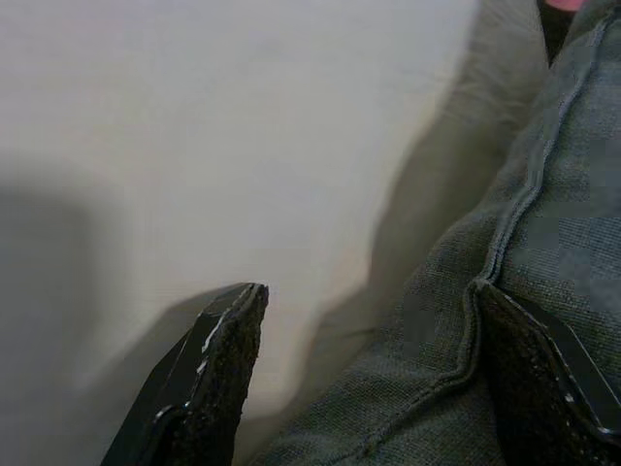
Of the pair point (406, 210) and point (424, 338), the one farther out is point (406, 210).
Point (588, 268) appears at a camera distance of 9.9 centimetres.
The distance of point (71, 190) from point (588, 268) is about 13.2 centimetres.
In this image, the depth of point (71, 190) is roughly 10.0 centimetres.
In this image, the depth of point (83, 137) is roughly 10.4 centimetres.
